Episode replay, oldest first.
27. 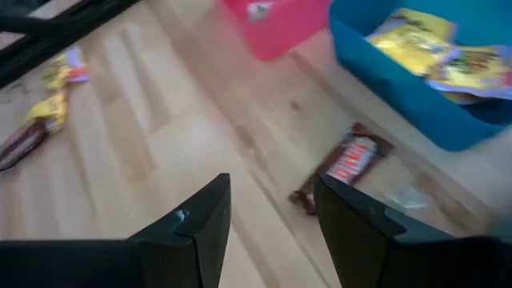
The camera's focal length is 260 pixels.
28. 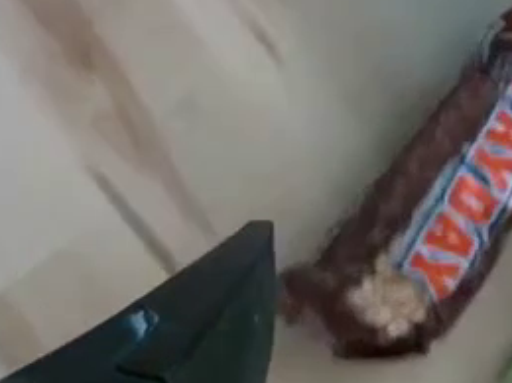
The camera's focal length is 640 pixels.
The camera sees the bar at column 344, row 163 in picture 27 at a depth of 22.9 cm.
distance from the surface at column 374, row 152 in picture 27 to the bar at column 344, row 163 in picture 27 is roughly 2.9 cm
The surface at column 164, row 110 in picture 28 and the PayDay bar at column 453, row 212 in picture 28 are 7.8 cm apart.
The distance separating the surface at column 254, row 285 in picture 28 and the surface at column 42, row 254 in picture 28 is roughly 9.7 cm.
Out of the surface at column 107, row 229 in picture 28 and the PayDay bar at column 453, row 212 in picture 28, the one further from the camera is the surface at column 107, row 229 in picture 28.
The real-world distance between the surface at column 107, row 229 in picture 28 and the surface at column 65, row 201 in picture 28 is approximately 1.2 cm.
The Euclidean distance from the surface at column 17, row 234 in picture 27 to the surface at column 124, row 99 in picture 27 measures 20.7 cm.
